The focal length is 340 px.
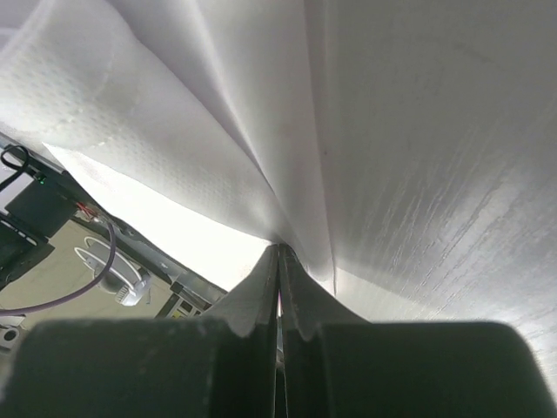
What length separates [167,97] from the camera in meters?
0.122

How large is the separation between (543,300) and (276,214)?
0.098 m

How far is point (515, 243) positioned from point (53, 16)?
147 millimetres

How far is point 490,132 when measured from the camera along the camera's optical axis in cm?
7.2

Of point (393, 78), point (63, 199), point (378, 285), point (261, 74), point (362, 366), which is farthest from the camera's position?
point (63, 199)

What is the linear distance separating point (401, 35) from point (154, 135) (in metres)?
0.094

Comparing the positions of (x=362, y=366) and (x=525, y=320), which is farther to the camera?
(x=525, y=320)

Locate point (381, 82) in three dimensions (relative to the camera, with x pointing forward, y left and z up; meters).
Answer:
(0.078, -0.023, 0.030)

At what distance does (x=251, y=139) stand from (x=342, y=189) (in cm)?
3.7

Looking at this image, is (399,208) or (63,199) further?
(63,199)

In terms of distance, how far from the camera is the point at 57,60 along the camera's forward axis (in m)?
0.103

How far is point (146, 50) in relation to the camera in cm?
11.5

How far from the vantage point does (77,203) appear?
1.395ft

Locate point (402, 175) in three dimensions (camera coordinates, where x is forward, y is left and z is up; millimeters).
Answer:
(97, -35, 11)

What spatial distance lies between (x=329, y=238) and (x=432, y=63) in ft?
0.306

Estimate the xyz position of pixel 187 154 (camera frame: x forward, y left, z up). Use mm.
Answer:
(133, 36, 24)

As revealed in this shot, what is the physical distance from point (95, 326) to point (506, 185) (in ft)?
0.288

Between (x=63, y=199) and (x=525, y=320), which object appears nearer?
(x=525, y=320)

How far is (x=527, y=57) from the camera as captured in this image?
2.27 inches

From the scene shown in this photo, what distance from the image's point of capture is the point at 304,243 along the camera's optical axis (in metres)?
0.156

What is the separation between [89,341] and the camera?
35 mm

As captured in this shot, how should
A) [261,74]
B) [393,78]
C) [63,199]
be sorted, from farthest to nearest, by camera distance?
1. [63,199]
2. [261,74]
3. [393,78]

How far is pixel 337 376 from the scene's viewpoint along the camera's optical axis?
3.4cm
